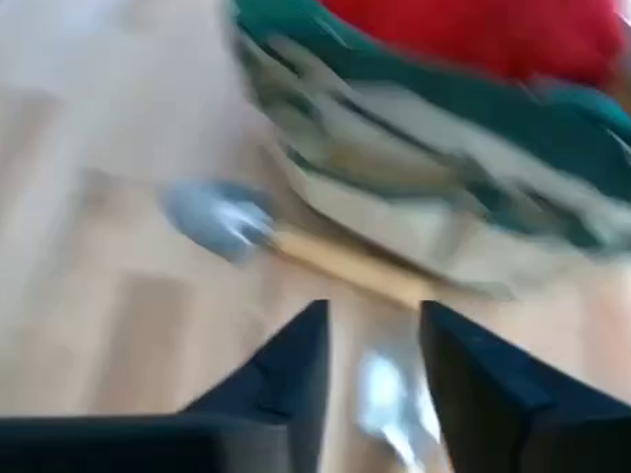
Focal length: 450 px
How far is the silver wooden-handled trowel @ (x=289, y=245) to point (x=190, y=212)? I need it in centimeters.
6.5 cm
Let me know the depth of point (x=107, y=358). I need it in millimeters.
242 mm
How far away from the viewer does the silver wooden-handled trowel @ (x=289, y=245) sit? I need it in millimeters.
267 mm
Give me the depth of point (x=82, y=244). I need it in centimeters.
27.0 cm
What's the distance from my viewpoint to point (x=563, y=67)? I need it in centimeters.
15.7 cm
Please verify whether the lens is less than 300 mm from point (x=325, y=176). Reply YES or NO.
YES
